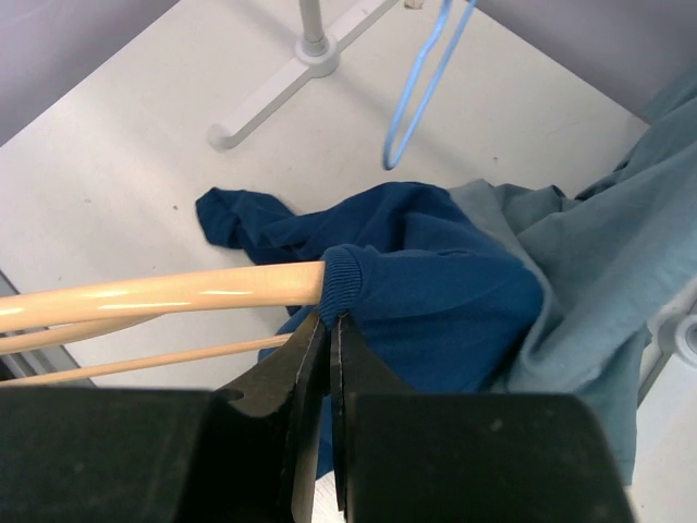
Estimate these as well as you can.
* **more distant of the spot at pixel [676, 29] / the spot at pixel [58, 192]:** the spot at pixel [58, 192]
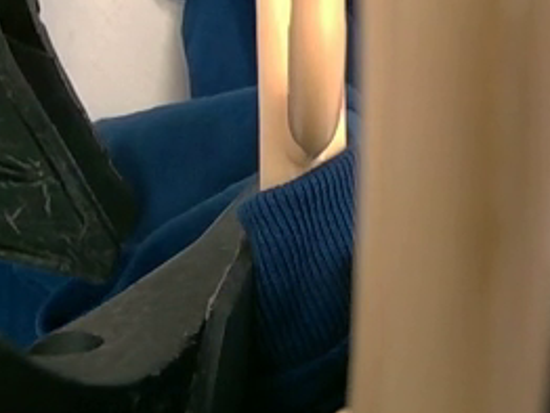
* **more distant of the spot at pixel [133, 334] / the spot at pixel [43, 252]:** the spot at pixel [43, 252]
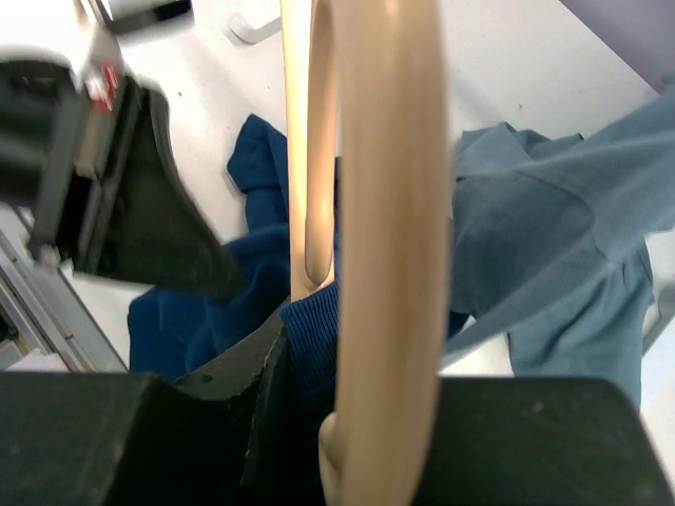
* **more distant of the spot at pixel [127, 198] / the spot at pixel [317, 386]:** the spot at pixel [127, 198]
